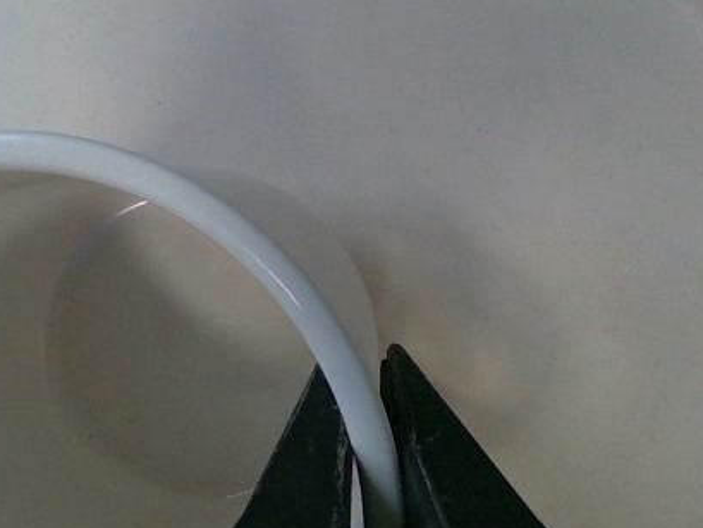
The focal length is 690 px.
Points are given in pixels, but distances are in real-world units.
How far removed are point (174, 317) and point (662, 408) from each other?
12.7cm

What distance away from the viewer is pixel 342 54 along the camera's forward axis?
0.575 feet

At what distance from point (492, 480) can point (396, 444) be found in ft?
0.037

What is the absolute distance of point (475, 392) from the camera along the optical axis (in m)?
0.180

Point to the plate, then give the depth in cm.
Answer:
(533, 86), 17.8 cm

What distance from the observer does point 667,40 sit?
179 millimetres

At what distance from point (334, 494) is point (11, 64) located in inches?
6.01

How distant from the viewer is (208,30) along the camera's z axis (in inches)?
6.82

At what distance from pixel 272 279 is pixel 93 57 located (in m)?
0.126

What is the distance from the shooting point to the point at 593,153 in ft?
0.589

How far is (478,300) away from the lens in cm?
17.9

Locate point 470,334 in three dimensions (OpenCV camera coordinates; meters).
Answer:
(0.030, 0.018, 0.179)

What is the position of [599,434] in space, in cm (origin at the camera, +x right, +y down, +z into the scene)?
(6.3, 4.3, 18.2)

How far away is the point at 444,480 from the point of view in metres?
0.074

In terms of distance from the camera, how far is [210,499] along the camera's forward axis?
173 millimetres
